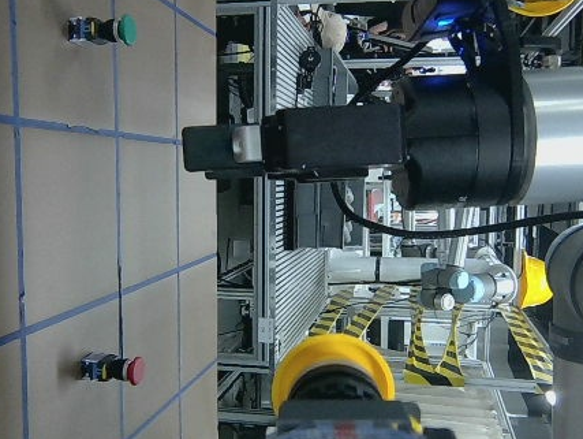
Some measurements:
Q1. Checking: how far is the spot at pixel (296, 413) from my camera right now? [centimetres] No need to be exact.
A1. 15 centimetres.

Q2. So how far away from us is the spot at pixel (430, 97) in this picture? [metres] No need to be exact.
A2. 0.33 metres.

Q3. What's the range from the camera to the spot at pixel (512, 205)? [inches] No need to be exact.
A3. 14 inches.

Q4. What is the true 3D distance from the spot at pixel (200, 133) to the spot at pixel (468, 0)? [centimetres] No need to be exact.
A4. 17 centimetres.

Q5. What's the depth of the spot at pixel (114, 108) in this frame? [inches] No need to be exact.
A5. 37 inches.

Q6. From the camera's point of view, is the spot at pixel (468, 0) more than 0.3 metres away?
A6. Yes.

